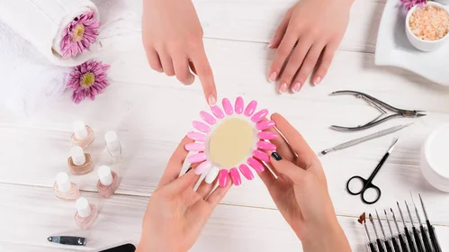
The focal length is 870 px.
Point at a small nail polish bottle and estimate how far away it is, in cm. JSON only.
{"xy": [107, 181], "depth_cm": 112.2}
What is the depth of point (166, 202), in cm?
104.1
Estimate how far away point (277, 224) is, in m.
1.119
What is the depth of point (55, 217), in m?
1.135
